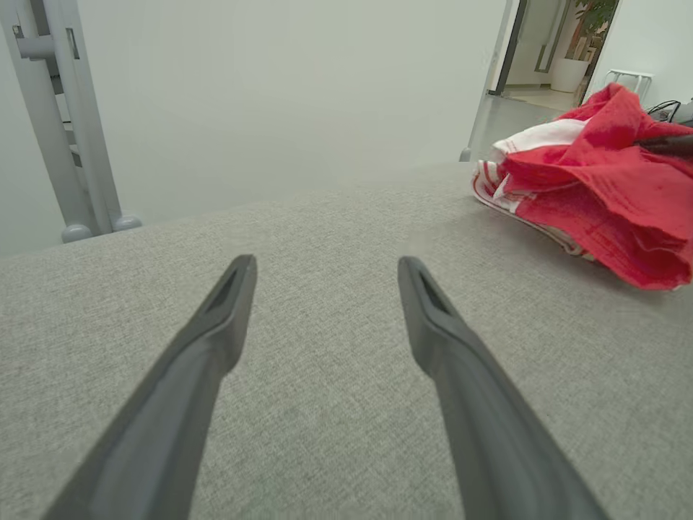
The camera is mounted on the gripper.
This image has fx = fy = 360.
How far from the camera would you say the point at 675,297 is in cm? Just the number.
27.2

What is the depth value of the garment at 633,196 in cm? Just the number.
26.5

Would the point at 260,305 be more than 44 cm from the camera in this shot? Write 1 for yes and 0 for no.
0

Estimate how far the point at 336,303 lies from the garment at 633,196 in the physical scene. I need it in cm. Just the number.
23.2

Determine whether the point at 510,169 is positioned farther from the camera than the grey cushion at 287,239. Write 1 for yes and 0 for no.
1

From the camera's viewpoint, is the grey metal post at 63,144 closer in than the point at 517,146? Write 1 for yes and 0 for no.
0

The point at 687,470 is how far from the camera in cm? Just the number.
15.7

